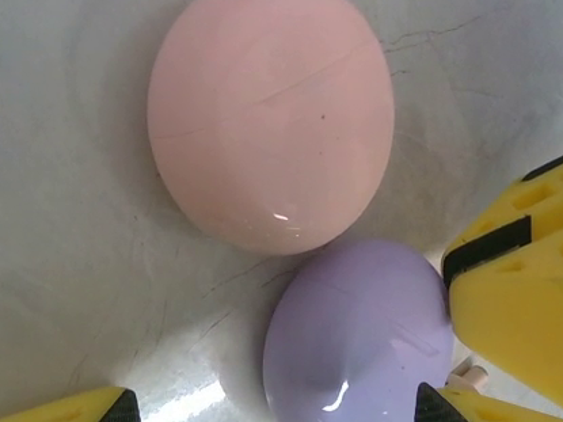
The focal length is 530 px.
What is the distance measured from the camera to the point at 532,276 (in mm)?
99

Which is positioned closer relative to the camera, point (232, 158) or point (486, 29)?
point (232, 158)

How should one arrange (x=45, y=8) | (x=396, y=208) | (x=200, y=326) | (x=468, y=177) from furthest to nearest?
(x=468, y=177), (x=396, y=208), (x=200, y=326), (x=45, y=8)

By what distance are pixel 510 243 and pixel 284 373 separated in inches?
2.42

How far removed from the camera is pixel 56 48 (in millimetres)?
81

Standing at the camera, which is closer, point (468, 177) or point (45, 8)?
point (45, 8)

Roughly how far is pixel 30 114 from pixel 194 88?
2.5 cm

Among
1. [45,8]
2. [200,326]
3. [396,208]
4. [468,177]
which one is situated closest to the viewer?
[45,8]

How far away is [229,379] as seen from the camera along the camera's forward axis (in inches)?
4.28

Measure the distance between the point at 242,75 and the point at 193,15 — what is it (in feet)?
0.040

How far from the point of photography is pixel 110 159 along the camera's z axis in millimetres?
89

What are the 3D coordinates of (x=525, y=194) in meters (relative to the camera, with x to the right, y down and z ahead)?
(0.062, -0.004, 0.135)

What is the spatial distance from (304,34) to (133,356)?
6.3cm

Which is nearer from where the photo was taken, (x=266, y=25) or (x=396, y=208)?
(x=266, y=25)

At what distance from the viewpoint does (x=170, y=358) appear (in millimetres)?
99

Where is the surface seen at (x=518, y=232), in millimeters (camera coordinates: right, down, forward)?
(55, 5, 123)

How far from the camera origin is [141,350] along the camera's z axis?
0.095 metres

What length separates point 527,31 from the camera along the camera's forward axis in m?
0.170

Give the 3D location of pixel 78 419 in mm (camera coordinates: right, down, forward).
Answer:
(-29, 30, 76)

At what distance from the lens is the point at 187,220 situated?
99mm

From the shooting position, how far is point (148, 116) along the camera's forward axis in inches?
3.35

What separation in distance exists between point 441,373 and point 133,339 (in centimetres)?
6.8

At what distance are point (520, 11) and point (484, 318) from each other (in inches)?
4.23
